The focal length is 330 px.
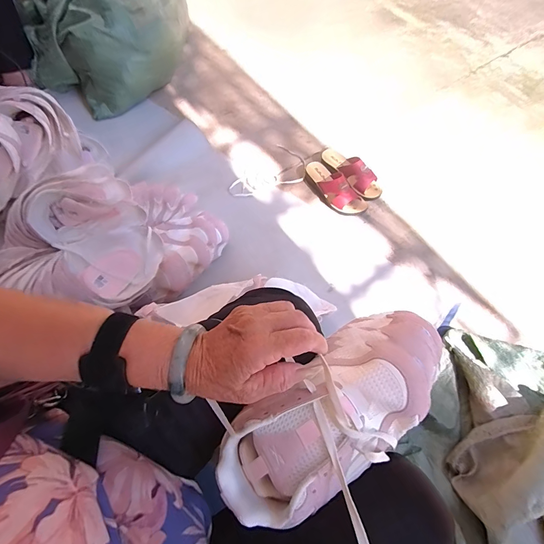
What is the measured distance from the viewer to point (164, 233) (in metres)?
0.79

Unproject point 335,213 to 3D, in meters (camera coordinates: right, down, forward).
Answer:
(0.187, -0.174, 0.977)

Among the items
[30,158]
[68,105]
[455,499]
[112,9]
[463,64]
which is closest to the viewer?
[455,499]

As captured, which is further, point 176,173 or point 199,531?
point 176,173

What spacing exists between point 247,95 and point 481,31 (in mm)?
1119

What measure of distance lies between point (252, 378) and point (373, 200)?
86.0 centimetres

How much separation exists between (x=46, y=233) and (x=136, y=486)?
568mm

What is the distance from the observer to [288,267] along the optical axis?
90.0cm

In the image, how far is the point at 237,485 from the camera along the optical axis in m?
0.31

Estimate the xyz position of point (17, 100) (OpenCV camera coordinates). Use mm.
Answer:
(-590, -398, 764)

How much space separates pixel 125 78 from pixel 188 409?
3.619 feet

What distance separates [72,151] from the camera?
84.4 centimetres

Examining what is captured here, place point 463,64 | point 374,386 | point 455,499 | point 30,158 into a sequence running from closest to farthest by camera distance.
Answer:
point 374,386 < point 455,499 < point 30,158 < point 463,64

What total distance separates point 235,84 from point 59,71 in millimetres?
577

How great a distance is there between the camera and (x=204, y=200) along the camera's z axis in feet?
3.29

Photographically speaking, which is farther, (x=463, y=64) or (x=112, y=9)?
(x=463, y=64)

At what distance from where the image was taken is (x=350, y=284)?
2.875ft

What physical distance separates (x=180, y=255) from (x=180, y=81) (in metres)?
0.86

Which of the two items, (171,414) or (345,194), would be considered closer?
(171,414)

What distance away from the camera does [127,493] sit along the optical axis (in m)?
0.28

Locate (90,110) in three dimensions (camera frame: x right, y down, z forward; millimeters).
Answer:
(-626, -556, 1136)

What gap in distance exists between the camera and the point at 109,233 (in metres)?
0.69

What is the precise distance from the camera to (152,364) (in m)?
0.26
